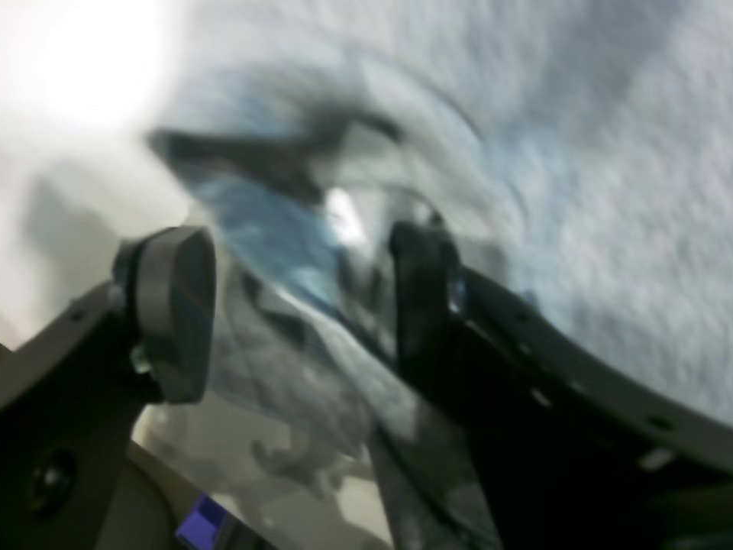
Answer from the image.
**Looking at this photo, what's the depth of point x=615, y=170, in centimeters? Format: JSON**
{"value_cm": 14.4}

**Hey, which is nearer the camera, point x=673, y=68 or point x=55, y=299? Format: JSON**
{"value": "point x=673, y=68"}

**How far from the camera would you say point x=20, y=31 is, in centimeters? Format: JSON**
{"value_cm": 14.1}

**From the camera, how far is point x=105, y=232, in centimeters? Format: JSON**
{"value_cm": 16.8}

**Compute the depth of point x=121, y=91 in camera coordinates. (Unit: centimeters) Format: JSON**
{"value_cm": 14.8}

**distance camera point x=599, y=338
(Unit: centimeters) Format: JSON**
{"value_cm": 16.2}

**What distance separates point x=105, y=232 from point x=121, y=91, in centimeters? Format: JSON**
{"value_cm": 5.8}

